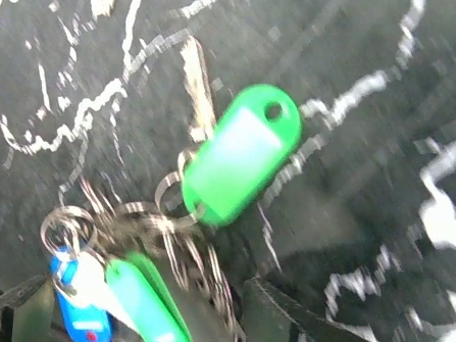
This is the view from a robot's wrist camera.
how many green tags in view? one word Two
What's the distance to the blue key near (77, 303) from the camera position? Maybe 19.7 cm.
Given the gripper's current pointing direction, how far ahead of the fingertips is the green key near (148, 310)? Close to 0.6 cm.
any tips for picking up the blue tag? Grip it by its flat sides and lift slowly, since it sits against the cluster of metal rings and may snag.
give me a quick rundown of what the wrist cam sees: A bunch of plastic key tags in green, blue and white with a tangle of metal rings, lying on a dark surface with white marble-like veins. Dark gripper parts show at the bottom edge.
How far do the fingertips need to slide left or right to match up with the blue key near (77, 303)? Around 3.2 cm left.
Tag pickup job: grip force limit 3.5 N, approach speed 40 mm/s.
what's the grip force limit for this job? The grip force limit is 3.5 N.
